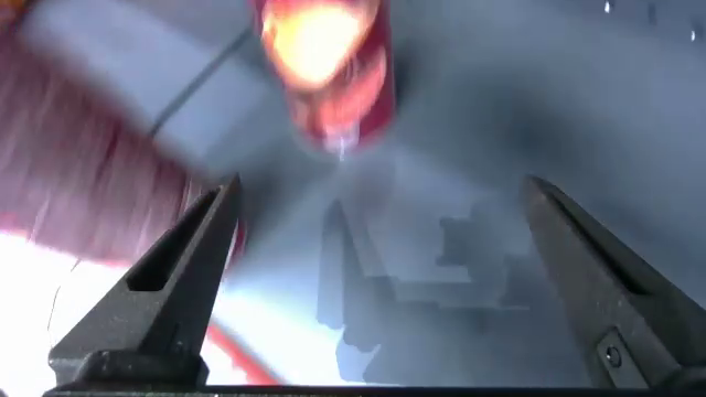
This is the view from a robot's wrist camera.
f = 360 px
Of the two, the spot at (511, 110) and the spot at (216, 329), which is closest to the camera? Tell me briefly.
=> It's the spot at (216, 329).
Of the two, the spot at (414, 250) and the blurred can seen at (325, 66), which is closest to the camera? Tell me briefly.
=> It's the blurred can seen at (325, 66).
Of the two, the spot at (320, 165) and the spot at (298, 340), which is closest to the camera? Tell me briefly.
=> It's the spot at (298, 340).
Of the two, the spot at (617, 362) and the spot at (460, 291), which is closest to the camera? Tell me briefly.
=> It's the spot at (617, 362).
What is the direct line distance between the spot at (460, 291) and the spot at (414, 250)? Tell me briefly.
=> Close to 3.0 cm.
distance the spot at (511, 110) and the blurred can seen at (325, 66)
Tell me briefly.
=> approx 12.2 cm
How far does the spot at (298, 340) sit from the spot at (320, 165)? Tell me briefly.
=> They're about 9.6 cm apart.
